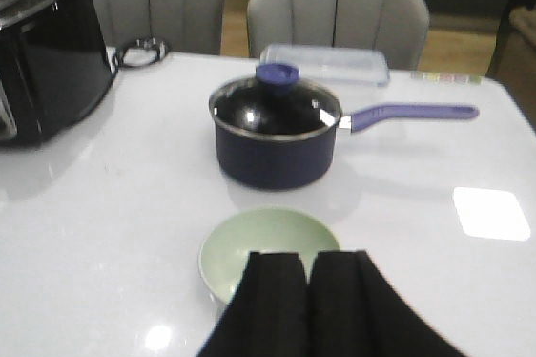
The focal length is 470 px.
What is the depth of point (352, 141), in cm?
72.2
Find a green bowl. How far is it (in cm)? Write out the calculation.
Pixel: (262, 230)
Endpoints: (200, 269), (326, 227)
Apparent size = sqrt((326 - 200)**2 + (269 - 227)**2) = 133 px
True size ~ 13.2 cm
Depth = focal length * true size / apparent size = 470 * 13.2 / 133 = 46.6 cm
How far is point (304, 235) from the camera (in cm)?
49.7
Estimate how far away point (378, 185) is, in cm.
63.6
